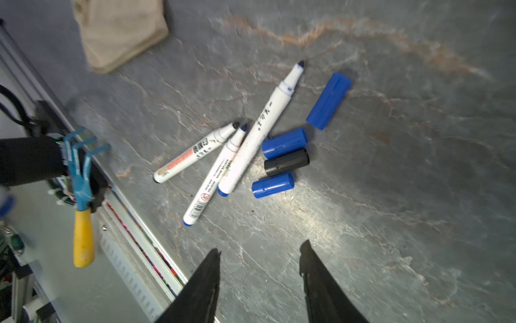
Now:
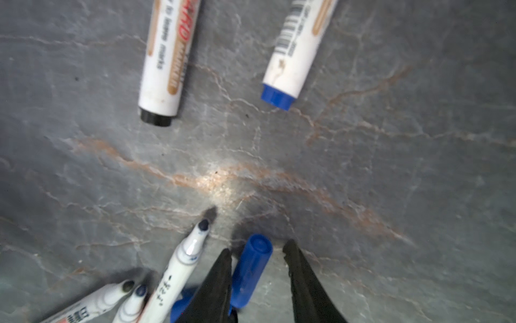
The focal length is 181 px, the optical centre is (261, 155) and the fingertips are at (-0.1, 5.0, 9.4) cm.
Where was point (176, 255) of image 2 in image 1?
[278, 87]
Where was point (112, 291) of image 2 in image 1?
[225, 127]
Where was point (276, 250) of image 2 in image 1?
[352, 93]
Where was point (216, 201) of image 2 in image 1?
[309, 53]
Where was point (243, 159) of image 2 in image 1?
[336, 14]
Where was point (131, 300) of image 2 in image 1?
[237, 133]
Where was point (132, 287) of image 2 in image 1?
[238, 125]
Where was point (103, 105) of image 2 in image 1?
out of view
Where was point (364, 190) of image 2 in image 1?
[440, 27]
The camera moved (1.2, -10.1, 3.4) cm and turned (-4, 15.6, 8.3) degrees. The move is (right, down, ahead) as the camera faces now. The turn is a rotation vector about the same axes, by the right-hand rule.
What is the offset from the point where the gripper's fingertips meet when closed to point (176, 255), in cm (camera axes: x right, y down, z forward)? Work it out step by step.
In image 1: (278, 87)
Lens distortion: small
Without the rotation = (278, 87) rotated by (4, -15.6, -8.3) degrees = (217, 72)
Disparity in y = 72 - 255 = -183 px
Pixels from centre = 72 - 155 = -83 px
Depth = (focal length × move down - pixels from centre × move ahead) / disparity = (181 × (-10.1) - (-83) × 3.4) / (-183) = (-1828.1 - (-282.2)) / (-183) = -1545.9 / (-183) = 8.4 cm
Right of the camera ≈ -4.0 cm
Down from the camera ≈ 4.4 cm
Offset = (right, down, depth) - fingertips = (-4.0, 4.4, 8.4) - (-0.1, 5.0, 9.4) = (-3.9, -0.6, -1.0) cm
Between the fingers? maybe
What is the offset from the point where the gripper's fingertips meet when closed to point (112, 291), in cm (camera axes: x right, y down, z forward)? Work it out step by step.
In image 1: (225, 127)
Lens distortion: small
Without the rotation = (225, 127) rotated by (4, -15.6, -8.3) degrees = (163, 120)
Disparity in y = 120 - 291 = -171 px
Pixels from centre = 120 - 155 = -35 px
Depth = (focal length × move down - pixels from centre × move ahead) / disparity = (181 × (-10.1) - (-35) × 3.4) / (-171) = (-1828.1 - (-119)) / (-171) = -1709.1 / (-171) = 10.0 cm
Right of the camera ≈ -8.2 cm
Down from the camera ≈ 7.0 cm
Offset = (right, down, depth) - fingertips = (-8.2, 7.0, 10.0) - (-0.1, 5.0, 9.4) = (-8.1, 2.0, 0.6) cm
Between the fingers? no
